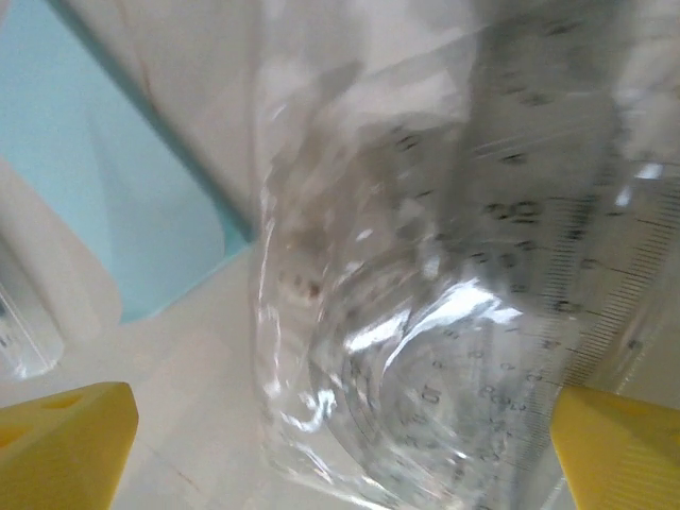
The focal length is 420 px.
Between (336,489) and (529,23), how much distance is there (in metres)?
0.133

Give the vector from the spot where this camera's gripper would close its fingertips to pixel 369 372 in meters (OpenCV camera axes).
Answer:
(0.006, -0.005, 0.009)

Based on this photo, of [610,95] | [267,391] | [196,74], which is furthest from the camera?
[267,391]

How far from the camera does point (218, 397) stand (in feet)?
0.450

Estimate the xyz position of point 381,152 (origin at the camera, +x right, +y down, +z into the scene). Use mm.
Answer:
(9, -20, 81)

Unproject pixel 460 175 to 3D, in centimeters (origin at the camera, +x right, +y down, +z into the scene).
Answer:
(2.3, -1.5, 7.8)

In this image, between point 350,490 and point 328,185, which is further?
point 350,490

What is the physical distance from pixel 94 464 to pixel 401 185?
0.266 ft

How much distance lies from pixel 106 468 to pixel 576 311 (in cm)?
10.0

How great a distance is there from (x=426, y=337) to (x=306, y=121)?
54 millimetres

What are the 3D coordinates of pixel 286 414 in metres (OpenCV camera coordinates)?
(-0.015, 0.047, 0.122)

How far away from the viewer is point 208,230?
0.335 ft

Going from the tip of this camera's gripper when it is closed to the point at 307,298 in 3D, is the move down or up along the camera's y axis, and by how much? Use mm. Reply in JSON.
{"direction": "up", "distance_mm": 23}

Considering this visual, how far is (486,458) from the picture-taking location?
0.351ft

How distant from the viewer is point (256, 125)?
8.7cm

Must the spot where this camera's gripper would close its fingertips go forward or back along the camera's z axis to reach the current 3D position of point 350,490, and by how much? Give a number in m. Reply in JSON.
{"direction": "forward", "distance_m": 0.035}

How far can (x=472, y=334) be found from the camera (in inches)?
3.60

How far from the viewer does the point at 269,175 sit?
92 mm

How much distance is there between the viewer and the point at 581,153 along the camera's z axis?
0.070 meters

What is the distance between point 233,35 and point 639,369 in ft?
0.343

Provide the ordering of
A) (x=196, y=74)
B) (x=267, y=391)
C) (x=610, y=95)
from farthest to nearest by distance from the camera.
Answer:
(x=267, y=391)
(x=196, y=74)
(x=610, y=95)

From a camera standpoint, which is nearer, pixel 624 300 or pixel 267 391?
pixel 624 300

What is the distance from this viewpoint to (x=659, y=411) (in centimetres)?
7.6

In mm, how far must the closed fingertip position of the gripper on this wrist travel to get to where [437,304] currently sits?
31

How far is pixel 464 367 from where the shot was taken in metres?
0.096
